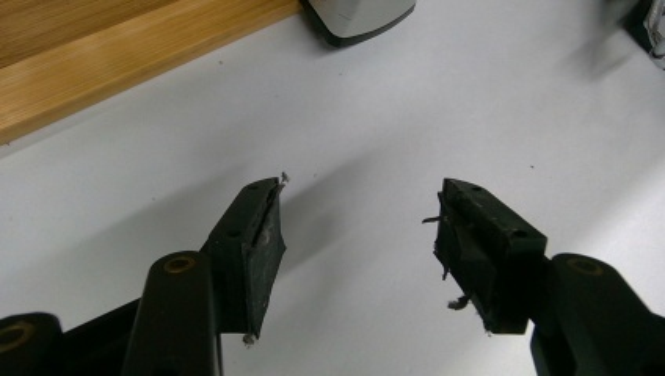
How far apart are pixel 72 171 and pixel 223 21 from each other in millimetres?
84

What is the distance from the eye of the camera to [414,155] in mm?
165

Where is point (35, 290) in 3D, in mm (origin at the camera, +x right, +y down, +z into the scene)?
(-105, 36, 119)

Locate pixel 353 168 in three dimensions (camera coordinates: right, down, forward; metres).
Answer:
(0.010, -0.009, 0.156)

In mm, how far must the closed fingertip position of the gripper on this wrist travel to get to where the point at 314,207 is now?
40

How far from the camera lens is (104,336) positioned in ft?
0.208

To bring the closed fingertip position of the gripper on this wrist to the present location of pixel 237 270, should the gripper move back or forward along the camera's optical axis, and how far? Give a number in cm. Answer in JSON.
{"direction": "back", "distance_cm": 4.1}

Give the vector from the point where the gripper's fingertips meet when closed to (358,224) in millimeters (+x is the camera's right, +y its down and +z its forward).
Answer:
(2, 9, 39)

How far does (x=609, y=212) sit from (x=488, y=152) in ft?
0.271

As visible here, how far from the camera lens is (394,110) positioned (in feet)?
0.545

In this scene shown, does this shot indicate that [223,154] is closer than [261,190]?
No

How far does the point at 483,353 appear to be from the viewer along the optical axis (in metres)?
0.158

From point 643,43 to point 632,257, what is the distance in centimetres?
14.0

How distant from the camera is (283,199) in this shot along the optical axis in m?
0.146

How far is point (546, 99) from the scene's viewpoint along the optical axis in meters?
0.191

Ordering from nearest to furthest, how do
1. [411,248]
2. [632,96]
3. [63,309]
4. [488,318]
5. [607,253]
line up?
1. [488,318]
2. [63,309]
3. [411,248]
4. [607,253]
5. [632,96]

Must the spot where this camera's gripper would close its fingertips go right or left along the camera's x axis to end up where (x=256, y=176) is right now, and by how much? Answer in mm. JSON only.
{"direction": "left", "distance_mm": 42}

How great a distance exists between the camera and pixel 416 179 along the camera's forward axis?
16.3 cm

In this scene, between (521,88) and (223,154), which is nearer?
(223,154)

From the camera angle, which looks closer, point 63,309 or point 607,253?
point 63,309

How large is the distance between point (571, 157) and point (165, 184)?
208mm

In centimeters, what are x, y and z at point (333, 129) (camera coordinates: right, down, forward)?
(0.0, -2.7, 15.7)

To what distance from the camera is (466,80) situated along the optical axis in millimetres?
180

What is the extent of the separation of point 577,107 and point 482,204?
0.161 metres

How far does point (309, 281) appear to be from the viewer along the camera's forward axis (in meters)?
0.144

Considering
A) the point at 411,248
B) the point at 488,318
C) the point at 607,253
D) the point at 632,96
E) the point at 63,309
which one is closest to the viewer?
the point at 488,318

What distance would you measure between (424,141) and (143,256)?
0.436 feet
